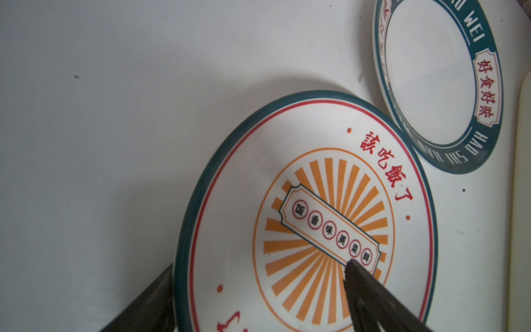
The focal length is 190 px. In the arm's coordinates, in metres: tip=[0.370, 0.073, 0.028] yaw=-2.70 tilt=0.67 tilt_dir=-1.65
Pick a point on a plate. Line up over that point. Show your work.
Plate: at (310, 195)
Spot straight below the gripper: (251, 257)
Gap right in the picture ≈ 0.042 m
Gap up in the picture ≈ 0.032 m
Picture right, in the arm's axes = (cos(yaw), sin(yaw)) = (cos(-2.70), sin(-2.70)) = (-0.904, -0.427)
Picture up, in the arm's axes = (-sin(yaw), cos(yaw)) = (0.427, -0.904)
Move = gap right * picture right + gap up * picture up = 0.042 * (-0.904, -0.427) + 0.032 * (0.427, -0.904) = (-0.024, -0.047) m
Target = tip + move = (0.370, 0.073) + (-0.024, -0.047) = (0.346, 0.026) m
Length of the move = sqrt((-0.024)^2 + (-0.047)^2) = 0.053 m
Lined up to begin with (within 0.02 m)? 0.053 >= 0.02, so no
